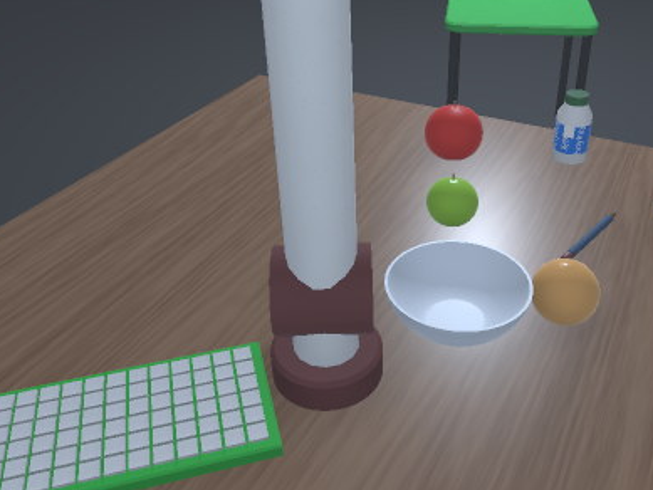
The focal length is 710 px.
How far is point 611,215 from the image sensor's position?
33.90 inches

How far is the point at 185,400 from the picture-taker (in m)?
0.64

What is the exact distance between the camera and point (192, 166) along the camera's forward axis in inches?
40.55

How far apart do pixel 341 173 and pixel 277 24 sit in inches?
4.86

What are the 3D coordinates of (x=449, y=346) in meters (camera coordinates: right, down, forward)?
(0.120, 0.098, 0.702)

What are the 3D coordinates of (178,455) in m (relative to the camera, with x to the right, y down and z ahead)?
(-0.117, 0.167, 0.592)

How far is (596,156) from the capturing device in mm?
1002

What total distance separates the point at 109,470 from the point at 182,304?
223 millimetres

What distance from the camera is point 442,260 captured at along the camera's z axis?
2.514 feet

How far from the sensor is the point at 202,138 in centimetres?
110.6

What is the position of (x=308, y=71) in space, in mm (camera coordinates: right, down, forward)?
(-12, -118, 476)

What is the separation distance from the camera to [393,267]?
28.85 inches

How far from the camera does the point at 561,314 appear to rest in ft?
2.25

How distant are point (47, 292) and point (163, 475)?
0.31 meters

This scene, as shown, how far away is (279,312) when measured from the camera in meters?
0.59
